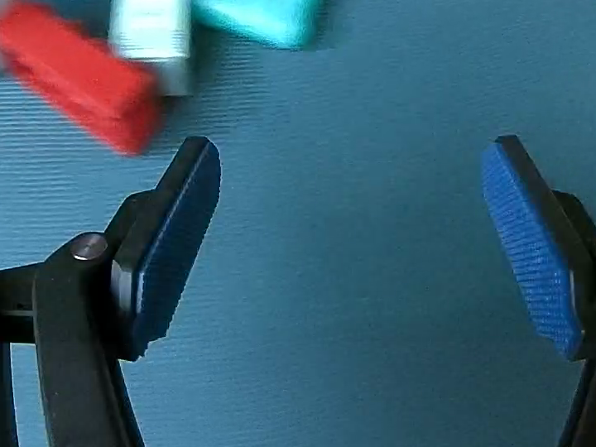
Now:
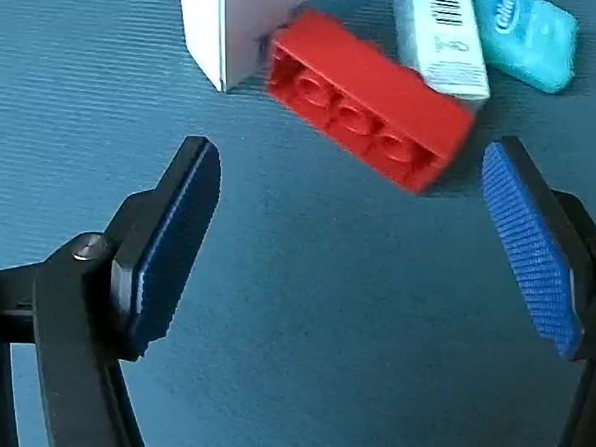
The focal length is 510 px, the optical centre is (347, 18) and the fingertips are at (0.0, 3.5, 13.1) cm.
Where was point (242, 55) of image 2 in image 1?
out of view
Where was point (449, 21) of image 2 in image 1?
out of view
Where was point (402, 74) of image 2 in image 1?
[89, 46]
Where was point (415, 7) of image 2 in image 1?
out of view
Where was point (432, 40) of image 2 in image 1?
[129, 10]
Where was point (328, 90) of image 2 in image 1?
[38, 68]
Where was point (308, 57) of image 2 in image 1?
[16, 41]
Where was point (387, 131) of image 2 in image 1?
[79, 99]
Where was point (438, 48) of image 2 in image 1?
[133, 17]
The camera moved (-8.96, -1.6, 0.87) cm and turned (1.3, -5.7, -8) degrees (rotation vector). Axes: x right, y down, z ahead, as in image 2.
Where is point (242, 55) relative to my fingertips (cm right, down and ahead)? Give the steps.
Same point in image 1: out of view, so can't triangulate
Depth by eye ~ 16.3 cm
Right of the camera = (x - centre x) * depth / focal length = (242 - 347) * 16.3 / 510 = -3.4 cm
Down from the camera = (y - centre y) * depth / focal length = (55 - 18) * 16.3 / 510 = 1.2 cm
From the fingertips = (right, down, depth) - fingertips = (-3.4, 1.2, 16.3) - (0.0, 3.5, 13.1) = (-3.4, -2.3, 3.2) cm
Between the fingers? no
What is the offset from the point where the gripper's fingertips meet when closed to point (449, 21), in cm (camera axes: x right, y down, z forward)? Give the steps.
Same point in image 1: out of view, so can't triangulate
Depth by eye ~ 18.1 cm
Right of the camera = (x - centre x) * depth / focal length = (449 - 347) * 18.1 / 510 = 3.6 cm
Down from the camera = (y - centre y) * depth / focal length = (21 - 18) * 18.1 / 510 = 0.1 cm
From the fingertips = (right, down, depth) - fingertips = (3.6, 0.1, 18.1) - (0.0, 3.5, 13.1) = (3.6, -3.4, 5.0) cm
Between the fingers? no
